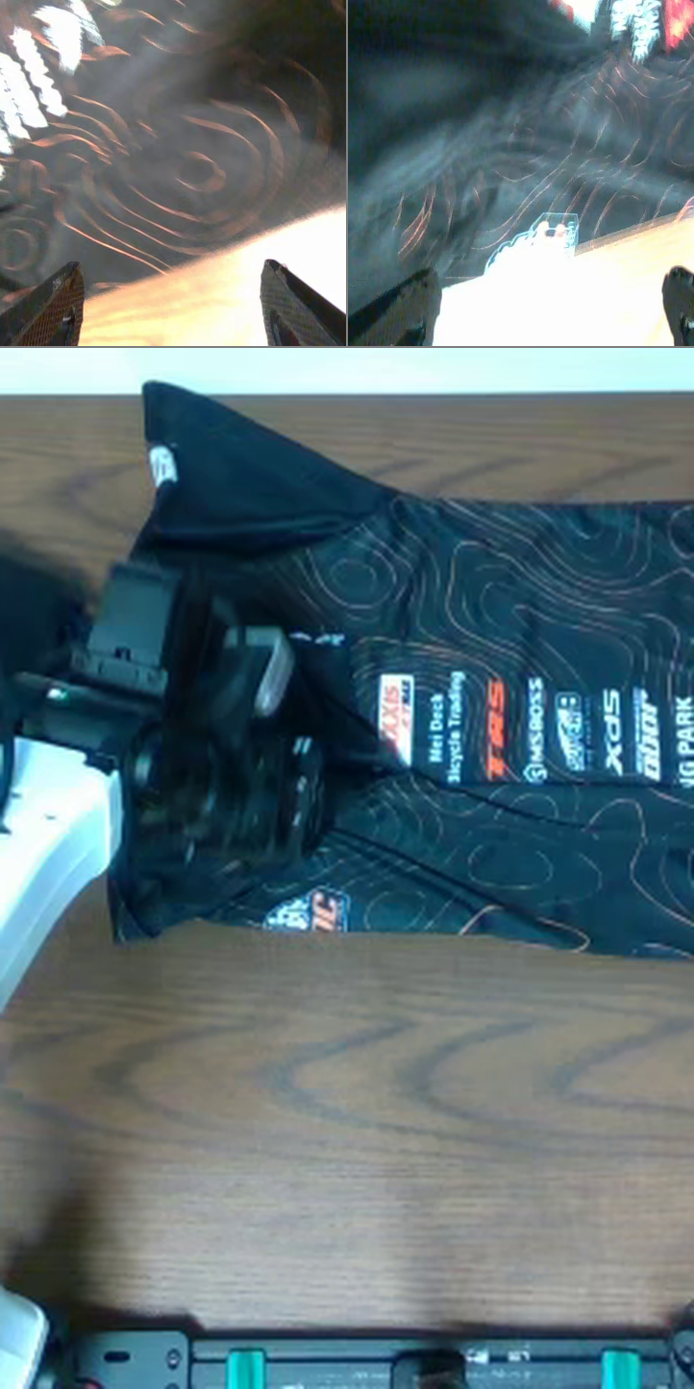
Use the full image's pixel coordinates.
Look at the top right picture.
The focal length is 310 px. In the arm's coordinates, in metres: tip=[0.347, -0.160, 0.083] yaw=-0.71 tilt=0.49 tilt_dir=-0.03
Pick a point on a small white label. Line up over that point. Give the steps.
Small white label: at (549, 230)
Where the gripper would land: (491, 211)
Gap right in the picture ≈ 0.036 m
Gap up in the picture ≈ -0.015 m
Picture right, in the arm's axes = (cos(yaw), sin(yaw)) = (cos(-0.71), sin(-0.71)) = (0.758, -0.652)
Picture up, in the arm's axes = (-sin(yaw), cos(yaw)) = (0.652, 0.758)
Move = gap right * picture right + gap up * picture up = 0.036 * (0.758, -0.652) + (-0.015) * (0.652, 0.758) = (0.018, -0.035) m
Target = tip + move = (0.347, -0.160) + (0.018, -0.035) = (0.365, -0.195) m
Distance to move = sqrt(0.018^2 + (-0.035)^2) = 0.039 m
Lined up already (within 0.02 m)? 0.039 >= 0.02, so no
